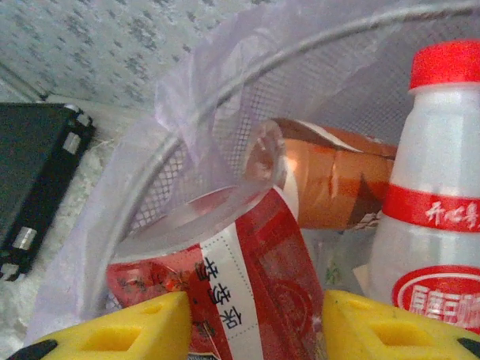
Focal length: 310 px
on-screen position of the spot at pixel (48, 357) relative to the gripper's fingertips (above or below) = below
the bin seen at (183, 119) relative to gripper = left 34 mm, up 40 mm, forward 79 mm
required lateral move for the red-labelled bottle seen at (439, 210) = right
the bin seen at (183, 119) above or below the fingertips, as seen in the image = above
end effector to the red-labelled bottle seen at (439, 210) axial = 41 mm
